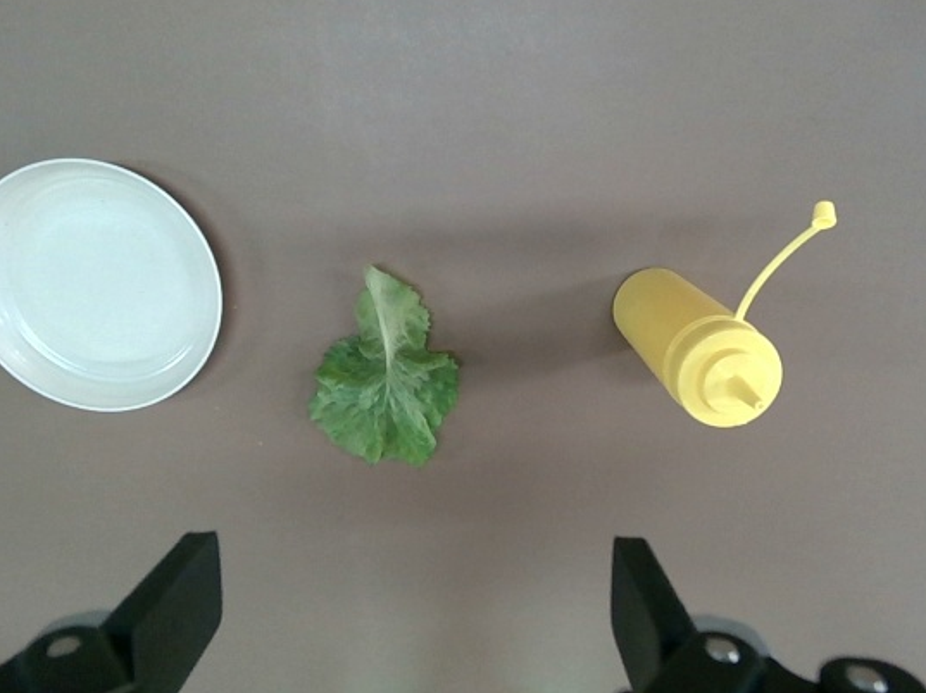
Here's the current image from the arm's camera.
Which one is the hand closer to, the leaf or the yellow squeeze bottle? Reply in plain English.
Considering the leaf and the yellow squeeze bottle, the one nearest the gripper tips turns out to be the yellow squeeze bottle.
